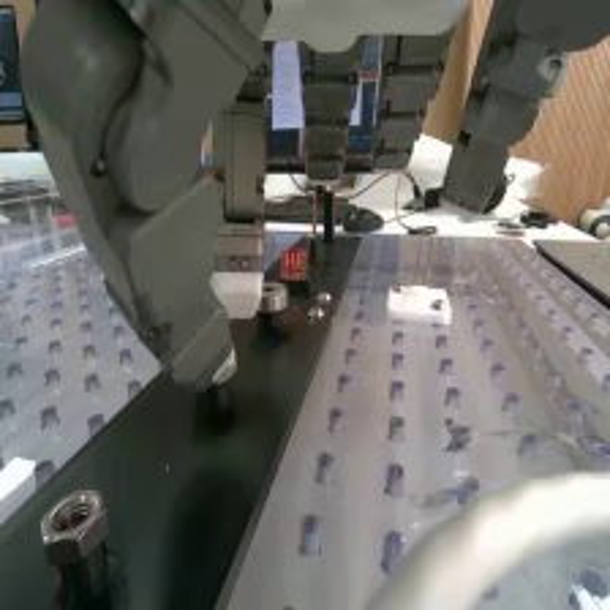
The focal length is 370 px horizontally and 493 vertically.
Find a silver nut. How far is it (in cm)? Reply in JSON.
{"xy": [74, 526], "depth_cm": 9.0}
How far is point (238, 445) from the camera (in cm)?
13.2
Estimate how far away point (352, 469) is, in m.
0.130
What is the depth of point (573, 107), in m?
2.200
